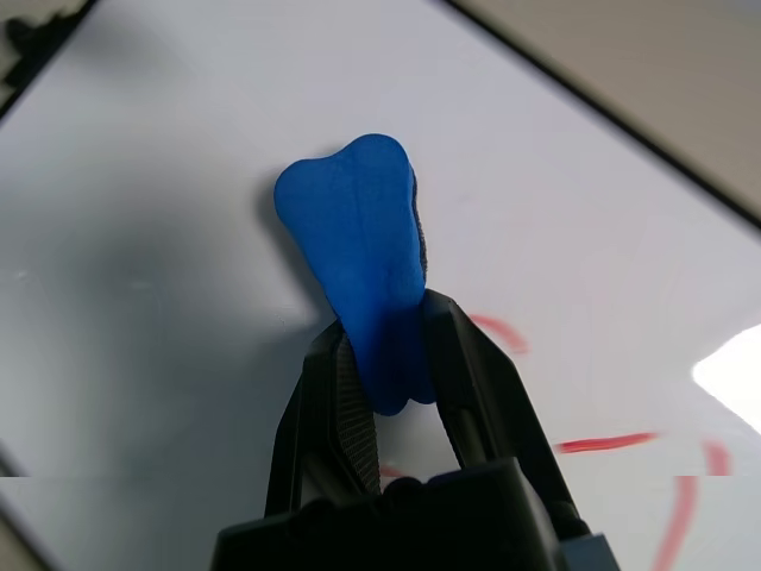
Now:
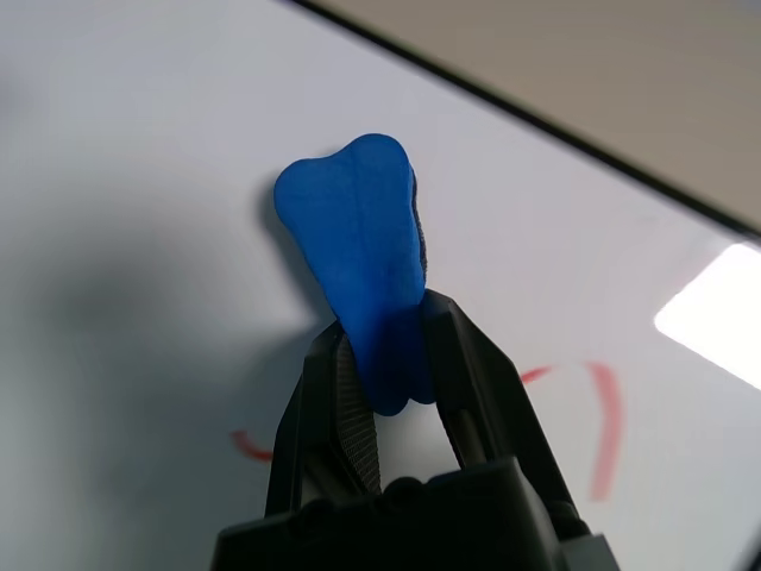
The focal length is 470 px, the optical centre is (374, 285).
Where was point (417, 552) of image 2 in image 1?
on the gripper
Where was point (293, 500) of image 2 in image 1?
on the gripper
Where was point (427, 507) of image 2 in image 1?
on the gripper
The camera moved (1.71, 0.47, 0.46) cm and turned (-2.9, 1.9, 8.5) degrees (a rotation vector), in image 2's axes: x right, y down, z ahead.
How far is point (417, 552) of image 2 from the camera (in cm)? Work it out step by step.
Same point in image 1: it moves with the camera, so can't triangulate
Depth by eye: about 6.0 cm
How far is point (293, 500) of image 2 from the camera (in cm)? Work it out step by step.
Same point in image 1: it moves with the camera, so can't triangulate
Depth by eye: about 8.2 cm
